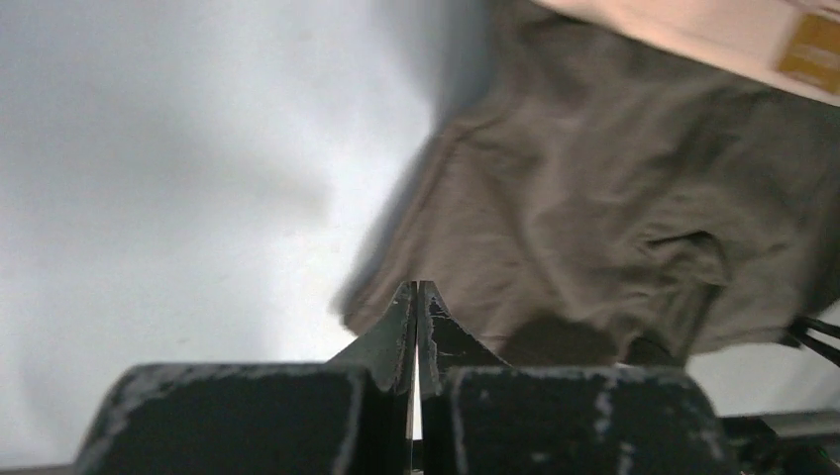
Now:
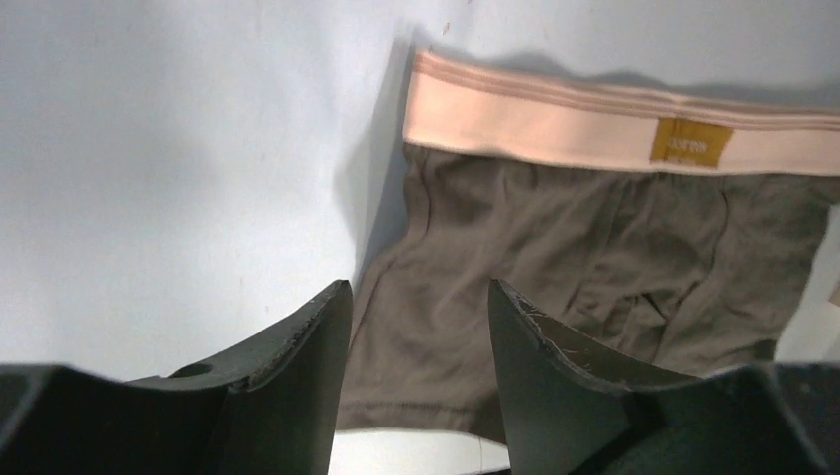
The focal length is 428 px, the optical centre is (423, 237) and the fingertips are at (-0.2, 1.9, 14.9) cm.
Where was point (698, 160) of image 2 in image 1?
[823, 80]
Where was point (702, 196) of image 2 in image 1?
[815, 132]
